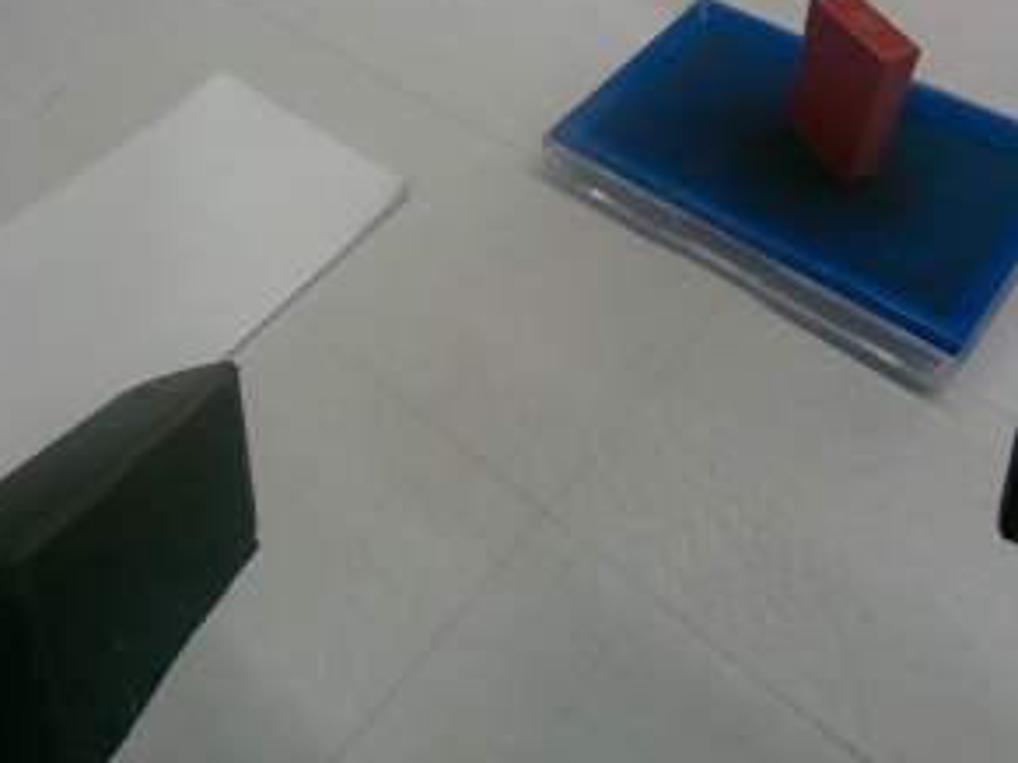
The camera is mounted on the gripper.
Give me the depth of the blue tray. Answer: Maybe 8.1 inches.
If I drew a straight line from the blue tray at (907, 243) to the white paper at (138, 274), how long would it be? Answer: Straight line: 9.1 inches.
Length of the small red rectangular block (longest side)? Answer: I'd say 1.7 inches.
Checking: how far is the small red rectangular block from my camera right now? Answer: The camera is 7.6 inches from the small red rectangular block.
